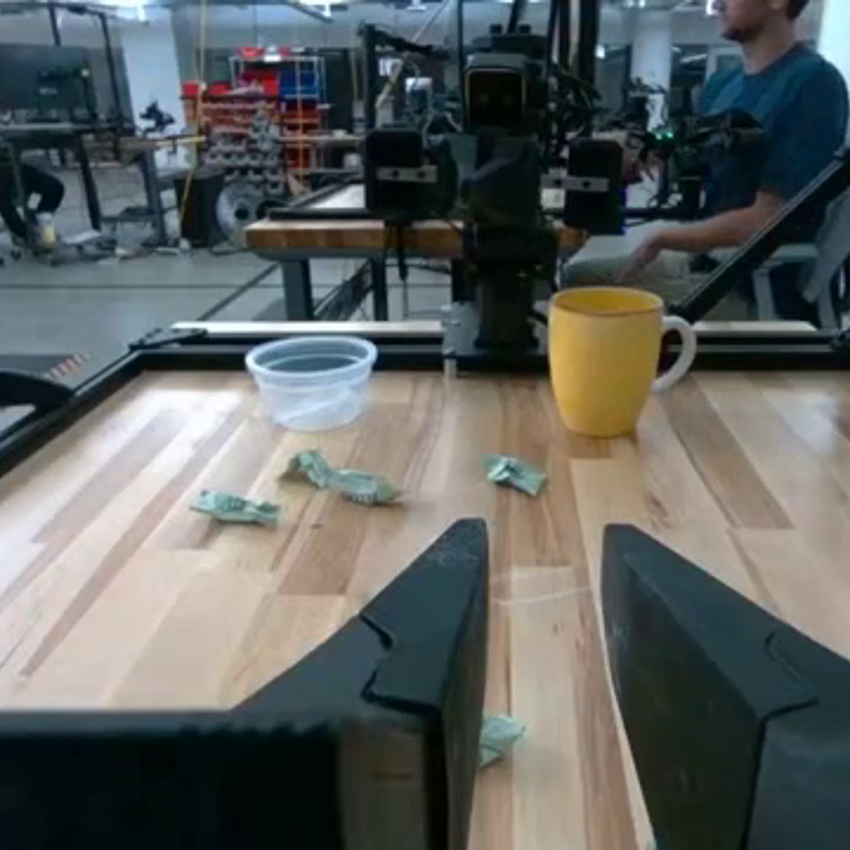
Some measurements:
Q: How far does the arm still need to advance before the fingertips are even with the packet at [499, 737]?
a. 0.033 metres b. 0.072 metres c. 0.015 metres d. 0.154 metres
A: d.
